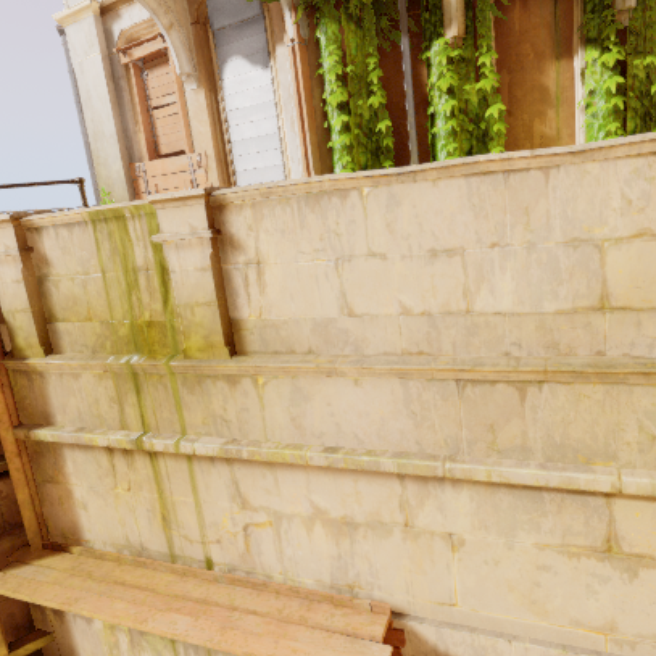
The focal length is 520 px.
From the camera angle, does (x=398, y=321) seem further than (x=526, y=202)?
Yes

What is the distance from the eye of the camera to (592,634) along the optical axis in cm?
420

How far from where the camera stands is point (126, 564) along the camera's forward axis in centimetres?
596

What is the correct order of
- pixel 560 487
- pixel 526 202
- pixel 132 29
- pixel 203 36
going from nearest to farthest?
pixel 526 202, pixel 560 487, pixel 203 36, pixel 132 29

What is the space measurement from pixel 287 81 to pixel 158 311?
5.38 m

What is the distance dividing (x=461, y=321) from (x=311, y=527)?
2.49 meters

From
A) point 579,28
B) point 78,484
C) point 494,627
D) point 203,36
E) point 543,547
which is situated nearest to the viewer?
point 543,547

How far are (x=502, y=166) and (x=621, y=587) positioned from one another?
335cm

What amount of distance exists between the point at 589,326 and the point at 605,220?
76 cm

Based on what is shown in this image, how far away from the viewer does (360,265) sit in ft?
13.8

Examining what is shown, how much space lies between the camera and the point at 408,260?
404cm

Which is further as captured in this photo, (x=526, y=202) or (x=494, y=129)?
(x=494, y=129)

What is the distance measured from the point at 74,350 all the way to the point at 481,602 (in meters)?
4.75

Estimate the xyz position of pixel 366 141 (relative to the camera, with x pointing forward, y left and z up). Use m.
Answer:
(8.17, -0.63, 3.02)

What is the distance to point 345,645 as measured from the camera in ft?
14.9

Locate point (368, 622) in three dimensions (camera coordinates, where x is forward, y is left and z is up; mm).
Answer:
(4717, -369, -2632)

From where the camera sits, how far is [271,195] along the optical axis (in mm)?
4319

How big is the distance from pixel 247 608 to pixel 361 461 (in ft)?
6.53

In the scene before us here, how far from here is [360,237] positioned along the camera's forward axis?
414cm

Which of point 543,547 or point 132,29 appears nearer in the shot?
point 543,547

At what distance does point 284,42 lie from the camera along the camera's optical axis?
8425 mm

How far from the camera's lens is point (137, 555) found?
19.9 feet

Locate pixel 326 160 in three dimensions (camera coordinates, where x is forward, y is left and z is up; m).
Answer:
(8.48, 0.02, 2.80)
